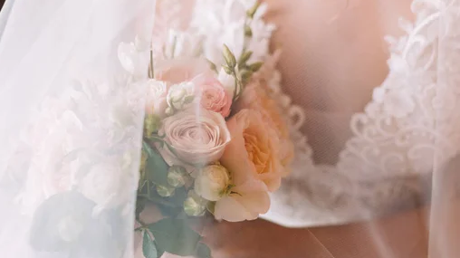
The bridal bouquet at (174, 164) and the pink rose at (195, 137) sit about 2.6cm from each other.
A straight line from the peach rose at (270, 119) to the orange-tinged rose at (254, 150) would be 5.3cm long.
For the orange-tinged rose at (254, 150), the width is 6.7cm.
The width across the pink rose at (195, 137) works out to 5.3cm.
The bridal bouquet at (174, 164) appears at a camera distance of 54.9cm.
